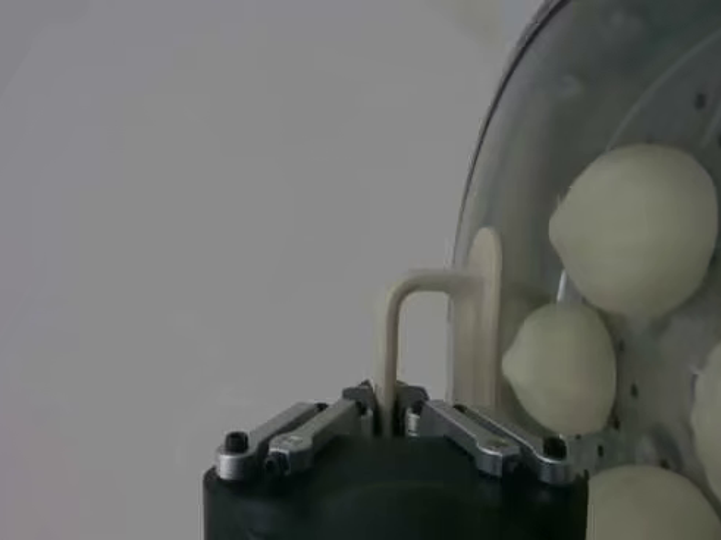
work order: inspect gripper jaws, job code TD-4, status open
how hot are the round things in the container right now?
there's no way to tell their temperature from a photo.
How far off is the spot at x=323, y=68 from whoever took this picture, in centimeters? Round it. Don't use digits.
Fifty-three centimetres.
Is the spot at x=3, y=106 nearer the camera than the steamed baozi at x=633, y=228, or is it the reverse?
The steamed baozi at x=633, y=228.
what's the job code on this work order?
the job code is TD-4.
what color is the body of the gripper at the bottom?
black
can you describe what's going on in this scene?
a gripper at the bottom is holding a pale, curved handle at the edge of a clear, rounded container. inside the container are several whitish, bun-like lumps sitting on a surface with small dark holes. the rest of the view is mostly a plain grey-white surface.
